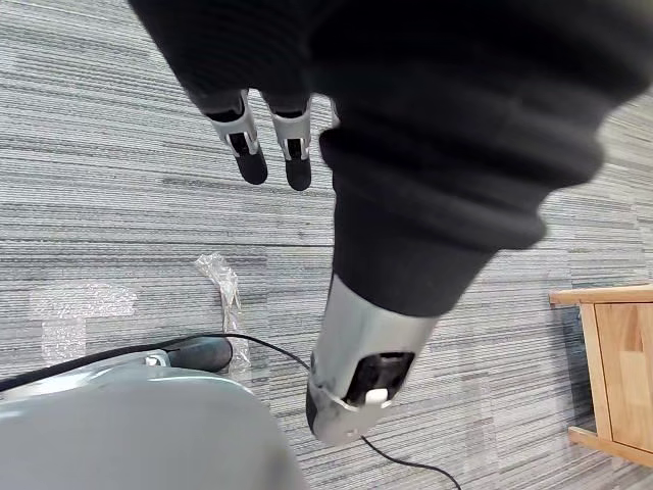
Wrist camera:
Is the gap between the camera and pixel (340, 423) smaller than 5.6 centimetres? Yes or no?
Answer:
no
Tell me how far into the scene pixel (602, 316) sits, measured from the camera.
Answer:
81.0 centimetres
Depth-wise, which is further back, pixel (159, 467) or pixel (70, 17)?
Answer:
pixel (70, 17)
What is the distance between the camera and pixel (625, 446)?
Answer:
75.5 centimetres
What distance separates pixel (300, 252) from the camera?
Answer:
64.9 centimetres
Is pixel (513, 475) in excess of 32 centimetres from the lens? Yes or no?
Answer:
yes
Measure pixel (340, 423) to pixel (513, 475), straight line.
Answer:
95.1 centimetres
